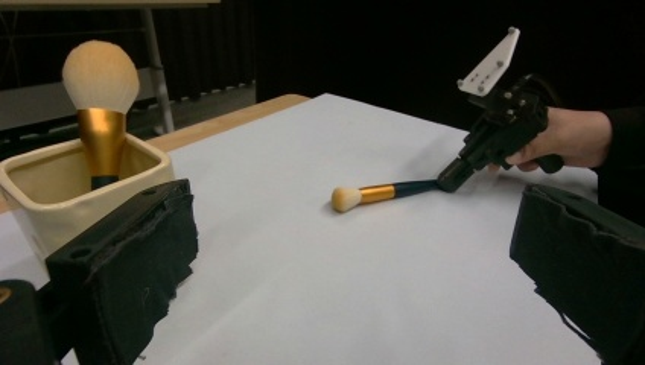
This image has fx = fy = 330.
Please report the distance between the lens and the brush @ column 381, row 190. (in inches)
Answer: about 14.7 in
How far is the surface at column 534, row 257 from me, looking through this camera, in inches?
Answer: about 3.3 in
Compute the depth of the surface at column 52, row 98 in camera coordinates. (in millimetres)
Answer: about 1382 mm
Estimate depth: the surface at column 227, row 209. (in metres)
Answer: about 0.354 m
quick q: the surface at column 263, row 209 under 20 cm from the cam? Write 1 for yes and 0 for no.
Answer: 0
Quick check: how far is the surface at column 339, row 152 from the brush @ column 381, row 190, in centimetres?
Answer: about 12.6 cm
